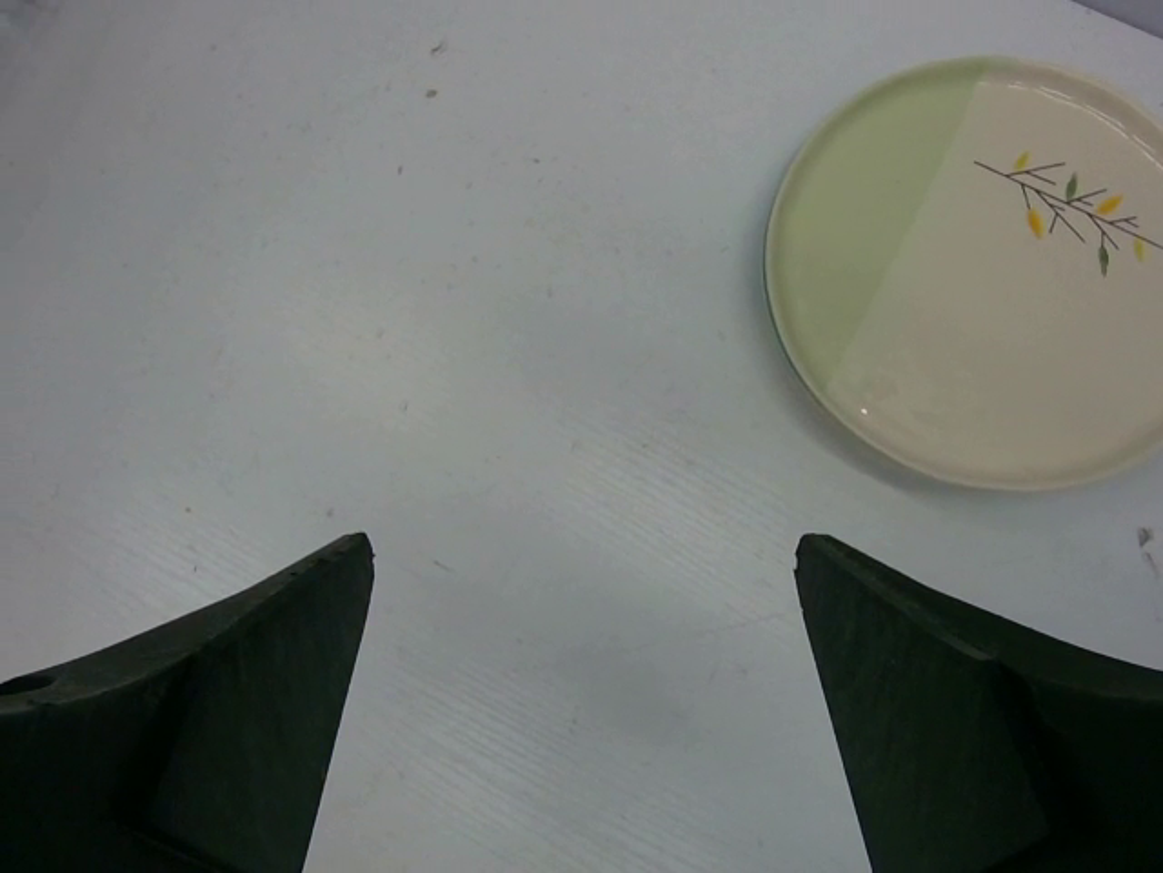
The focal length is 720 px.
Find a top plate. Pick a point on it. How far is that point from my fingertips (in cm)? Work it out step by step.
Where the fingertips would meet: at (580, 554), depth ≈ 14.9 cm
Top plate: at (967, 226), depth ≈ 36.0 cm
Ahead = object depth - fingertip depth = 36.0 - 14.9 = 21.1 cm
Right of the fingertips ≈ 19.4 cm
Down from the fingertips ≈ -13.2 cm
Total distance = √(ahead² + right² + down²) = √(21.1² + 19.4² + (-13.2)²) = 31.6 cm
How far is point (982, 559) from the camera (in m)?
0.339
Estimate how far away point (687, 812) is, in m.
0.326
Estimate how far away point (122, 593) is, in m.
0.350
